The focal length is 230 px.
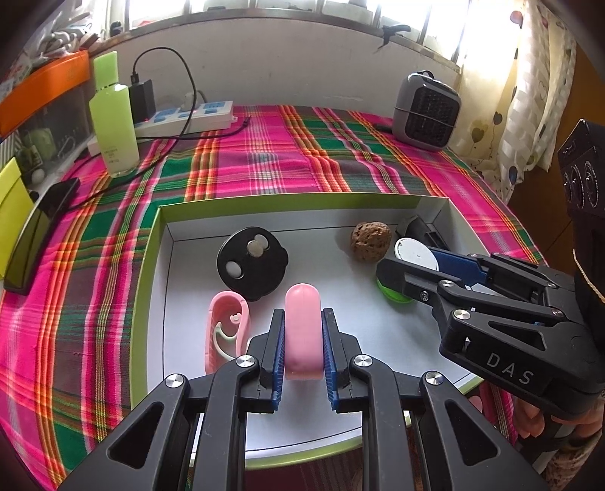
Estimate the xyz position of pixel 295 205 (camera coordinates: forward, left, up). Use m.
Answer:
(0.157, 0.005, 0.035)

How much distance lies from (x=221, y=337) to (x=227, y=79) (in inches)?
19.82

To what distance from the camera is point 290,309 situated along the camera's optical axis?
0.109 meters

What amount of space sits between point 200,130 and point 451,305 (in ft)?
1.144

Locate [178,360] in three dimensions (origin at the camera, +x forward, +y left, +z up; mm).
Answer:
(107, 69, -58)

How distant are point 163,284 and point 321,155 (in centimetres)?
22.1

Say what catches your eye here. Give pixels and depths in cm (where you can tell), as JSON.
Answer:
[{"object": "dark phone", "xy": [34, 234]}, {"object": "pink capsule-shaped case", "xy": [303, 332], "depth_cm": 10.2}, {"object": "charger", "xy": [142, 101], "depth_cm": 22.5}, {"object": "black round disc", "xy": [252, 263], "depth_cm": 13.1}, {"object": "green bottle", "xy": [112, 117]}, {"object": "brown walnut", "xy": [369, 241], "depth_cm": 14.8}]

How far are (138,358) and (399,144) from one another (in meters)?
0.419

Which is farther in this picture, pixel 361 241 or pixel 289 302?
pixel 361 241

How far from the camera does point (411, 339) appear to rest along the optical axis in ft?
0.437

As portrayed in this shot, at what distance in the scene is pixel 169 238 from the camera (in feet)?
0.480

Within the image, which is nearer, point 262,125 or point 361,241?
point 361,241

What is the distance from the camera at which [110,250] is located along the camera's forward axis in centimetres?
14.3

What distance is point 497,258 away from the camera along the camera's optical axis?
123 millimetres

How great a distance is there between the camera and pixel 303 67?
382 mm

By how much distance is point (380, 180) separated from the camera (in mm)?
243

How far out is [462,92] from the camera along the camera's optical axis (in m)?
0.423

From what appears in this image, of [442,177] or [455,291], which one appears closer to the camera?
[455,291]
